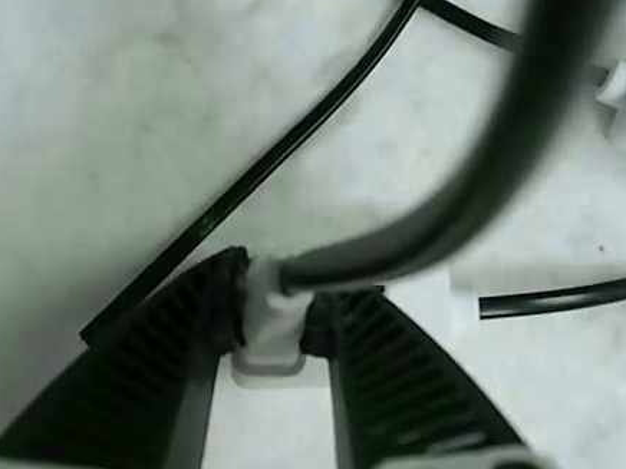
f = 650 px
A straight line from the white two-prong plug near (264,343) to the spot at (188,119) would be 5 centimeters long.
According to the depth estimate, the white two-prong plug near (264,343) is 13 centimeters from the camera.
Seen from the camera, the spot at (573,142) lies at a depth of 15 centimeters.
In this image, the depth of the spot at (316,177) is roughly 15 centimeters.
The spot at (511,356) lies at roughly 14 centimeters from the camera.
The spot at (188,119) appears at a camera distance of 14 centimeters.
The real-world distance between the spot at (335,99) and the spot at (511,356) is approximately 7 centimeters.
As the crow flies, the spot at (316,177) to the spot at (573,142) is 6 centimeters.
